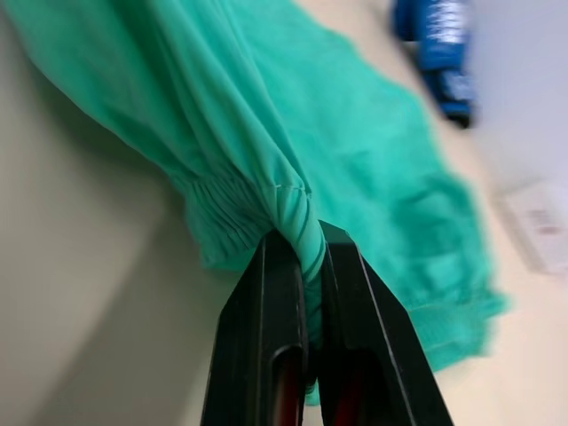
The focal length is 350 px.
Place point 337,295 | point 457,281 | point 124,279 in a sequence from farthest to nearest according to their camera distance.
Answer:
point 457,281, point 124,279, point 337,295

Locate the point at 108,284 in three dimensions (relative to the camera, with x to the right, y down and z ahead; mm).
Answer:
(-45, 19, 89)

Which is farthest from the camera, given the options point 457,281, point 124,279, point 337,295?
point 457,281

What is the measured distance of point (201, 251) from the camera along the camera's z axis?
0.100 metres

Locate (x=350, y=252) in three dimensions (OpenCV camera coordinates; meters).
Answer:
(0.013, 0.009, 0.070)

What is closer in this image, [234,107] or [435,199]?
[234,107]

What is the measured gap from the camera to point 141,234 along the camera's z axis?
0.098 meters

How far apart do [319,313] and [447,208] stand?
0.198m

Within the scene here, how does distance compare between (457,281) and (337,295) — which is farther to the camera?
(457,281)

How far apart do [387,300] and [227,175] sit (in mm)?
49

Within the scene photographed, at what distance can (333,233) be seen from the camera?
74mm

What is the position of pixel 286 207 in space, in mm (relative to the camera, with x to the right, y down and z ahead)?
(0, -1, 72)

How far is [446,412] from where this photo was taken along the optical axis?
0.177ft

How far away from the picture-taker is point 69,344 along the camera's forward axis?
7.8 cm

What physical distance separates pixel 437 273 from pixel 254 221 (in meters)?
0.143

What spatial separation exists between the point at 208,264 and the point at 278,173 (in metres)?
0.039

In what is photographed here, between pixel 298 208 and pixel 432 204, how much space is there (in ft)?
0.595

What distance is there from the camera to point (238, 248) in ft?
0.320

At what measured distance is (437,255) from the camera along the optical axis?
204 mm

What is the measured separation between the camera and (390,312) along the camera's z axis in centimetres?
6.3

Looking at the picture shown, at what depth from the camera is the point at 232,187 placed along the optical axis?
9.0 cm

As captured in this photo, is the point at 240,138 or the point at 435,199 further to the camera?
the point at 435,199
